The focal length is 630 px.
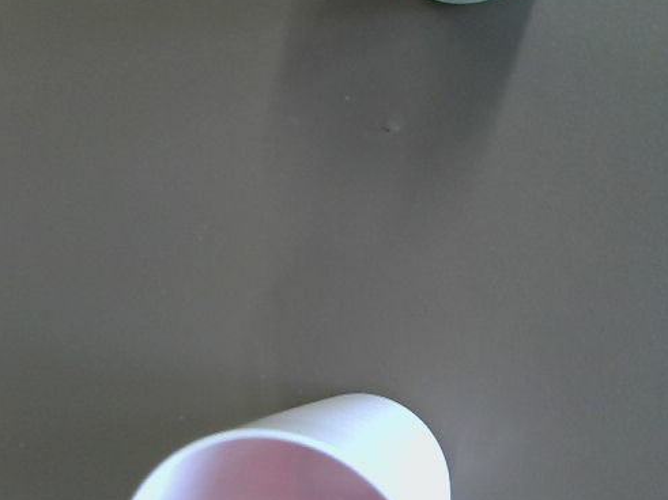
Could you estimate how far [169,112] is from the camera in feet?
0.77

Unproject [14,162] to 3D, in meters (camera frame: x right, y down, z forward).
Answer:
(-0.126, -0.035, 0.255)

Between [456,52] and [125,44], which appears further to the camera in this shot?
[125,44]

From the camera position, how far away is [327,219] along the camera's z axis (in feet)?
0.71

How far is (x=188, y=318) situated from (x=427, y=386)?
0.09 m

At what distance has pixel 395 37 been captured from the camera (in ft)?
0.69

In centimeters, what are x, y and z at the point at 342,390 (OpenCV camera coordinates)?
(0.3, 4.8, 21.7)

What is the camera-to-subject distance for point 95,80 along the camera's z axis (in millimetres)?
244

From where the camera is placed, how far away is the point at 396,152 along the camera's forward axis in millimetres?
211

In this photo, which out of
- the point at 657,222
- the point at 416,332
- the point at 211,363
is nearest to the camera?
the point at 657,222

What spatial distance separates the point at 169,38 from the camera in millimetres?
235

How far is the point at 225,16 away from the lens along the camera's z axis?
8.99 inches

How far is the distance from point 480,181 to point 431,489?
96 millimetres

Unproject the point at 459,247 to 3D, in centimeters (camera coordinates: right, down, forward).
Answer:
(4.1, -0.1, 20.5)

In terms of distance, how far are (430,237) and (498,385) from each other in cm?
5.3

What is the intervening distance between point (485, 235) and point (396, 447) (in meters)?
0.07

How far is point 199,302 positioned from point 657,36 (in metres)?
0.18

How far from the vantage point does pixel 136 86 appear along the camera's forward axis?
0.785ft

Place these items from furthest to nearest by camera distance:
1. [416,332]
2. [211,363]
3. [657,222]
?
[211,363]
[416,332]
[657,222]

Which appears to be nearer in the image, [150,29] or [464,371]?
[464,371]

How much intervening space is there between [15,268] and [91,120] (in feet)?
0.22

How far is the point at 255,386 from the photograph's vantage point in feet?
0.74

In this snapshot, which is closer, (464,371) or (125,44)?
(464,371)
